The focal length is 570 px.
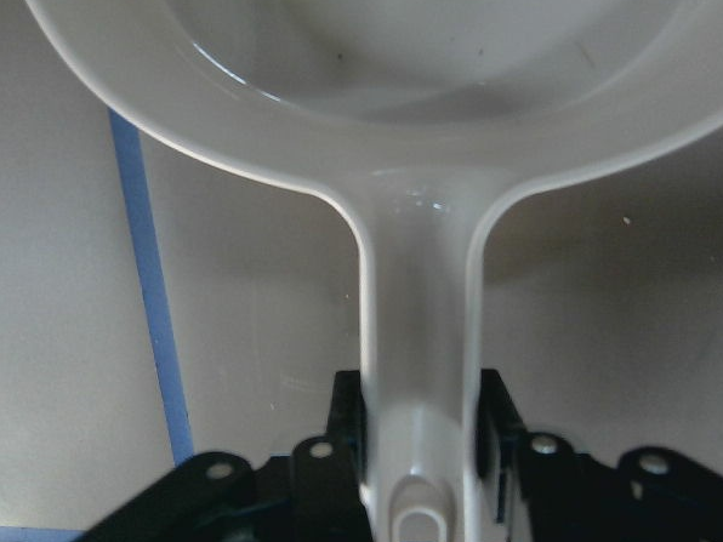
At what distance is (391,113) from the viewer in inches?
7.50

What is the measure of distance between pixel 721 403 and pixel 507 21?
16.1cm

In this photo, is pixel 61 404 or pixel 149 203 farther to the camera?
pixel 61 404

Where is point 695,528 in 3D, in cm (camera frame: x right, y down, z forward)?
(5.5, 4.3, 9.2)

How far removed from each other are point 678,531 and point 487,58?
14.4 cm

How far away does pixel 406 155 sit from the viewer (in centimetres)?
17.4

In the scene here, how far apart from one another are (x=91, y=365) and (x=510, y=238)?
17.5 cm

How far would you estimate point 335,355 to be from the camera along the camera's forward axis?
8.75 inches

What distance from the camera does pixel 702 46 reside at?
0.528 ft

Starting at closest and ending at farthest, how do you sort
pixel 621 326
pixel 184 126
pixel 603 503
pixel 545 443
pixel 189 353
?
pixel 603 503 → pixel 545 443 → pixel 184 126 → pixel 621 326 → pixel 189 353

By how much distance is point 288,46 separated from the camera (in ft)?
0.609

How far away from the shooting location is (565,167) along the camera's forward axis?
0.139 meters

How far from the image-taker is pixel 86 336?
0.763 feet

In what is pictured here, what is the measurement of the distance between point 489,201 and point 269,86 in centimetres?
9.1

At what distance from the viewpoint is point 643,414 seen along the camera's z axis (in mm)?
216

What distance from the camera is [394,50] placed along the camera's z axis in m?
0.185

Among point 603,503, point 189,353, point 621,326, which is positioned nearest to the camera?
point 603,503

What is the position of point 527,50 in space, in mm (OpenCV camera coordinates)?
(53, -71, 181)

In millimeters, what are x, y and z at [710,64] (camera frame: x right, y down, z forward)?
(95, -56, 152)

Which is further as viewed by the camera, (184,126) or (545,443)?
(184,126)

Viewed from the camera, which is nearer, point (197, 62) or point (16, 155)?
point (197, 62)

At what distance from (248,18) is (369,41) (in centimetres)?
3.9

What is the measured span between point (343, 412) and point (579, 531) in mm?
63
